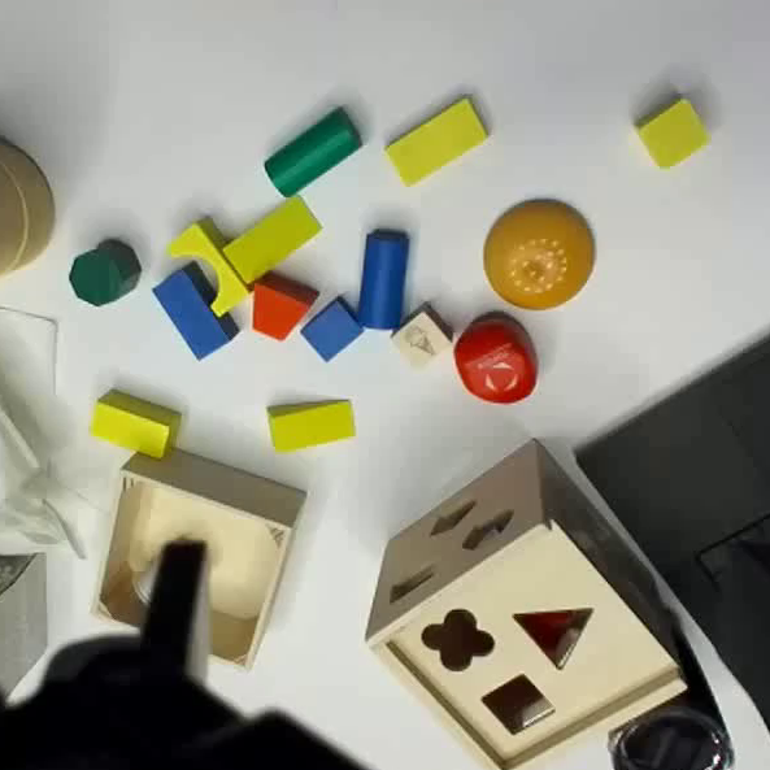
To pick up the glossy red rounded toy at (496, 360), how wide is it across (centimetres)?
around 5.0 cm
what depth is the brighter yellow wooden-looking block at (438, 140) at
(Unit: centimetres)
around 59.9 cm
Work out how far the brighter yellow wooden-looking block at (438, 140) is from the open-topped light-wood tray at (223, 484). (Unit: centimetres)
around 28.1 cm
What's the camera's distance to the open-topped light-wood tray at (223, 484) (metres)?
around 0.707 m
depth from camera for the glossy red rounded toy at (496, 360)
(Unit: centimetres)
around 62.5 cm
